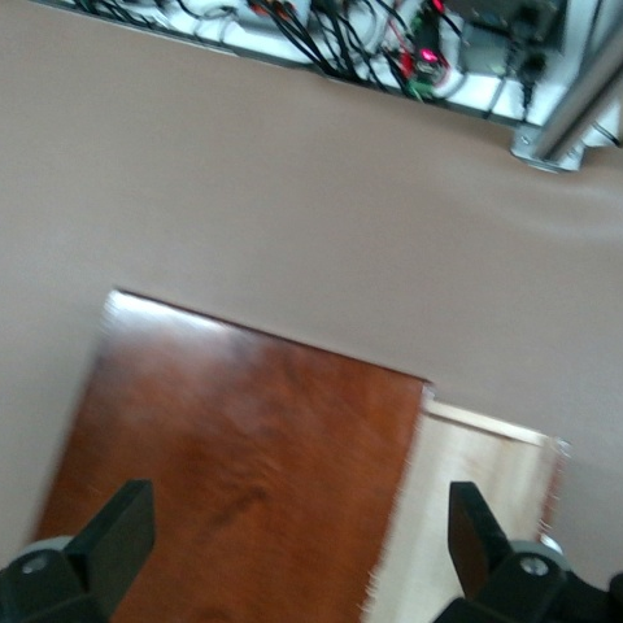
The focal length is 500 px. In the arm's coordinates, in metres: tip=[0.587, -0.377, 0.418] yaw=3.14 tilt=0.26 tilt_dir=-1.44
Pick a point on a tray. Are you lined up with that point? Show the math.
Tray: at (251, 474)
Going straight down, the gripper lands at: (329, 450)
Error right in the image ≈ -0.059 m
Error up in the image ≈ -0.017 m
Image right, in the arm's axes = (cos(yaw), sin(yaw)) = (cos(3.14), sin(3.14)) = (-1.000, 0.002)
Image up, in the arm's axes = (-sin(yaw), cos(yaw)) = (-0.002, -1.000)
Move = error right · image right + error up · image up = -0.059 · (-1.000, 0.002) + (-0.017) · (-0.002, -1.000) = (0.059, 0.017) m
Goal = tip + move = (0.587, -0.377) + (0.059, 0.017) = (0.646, -0.360) m
Distance to move = √(0.059² + 0.017²) = 0.061 m
Lined up (within 0.02 m)? 0.061 ≥ 0.02, so no
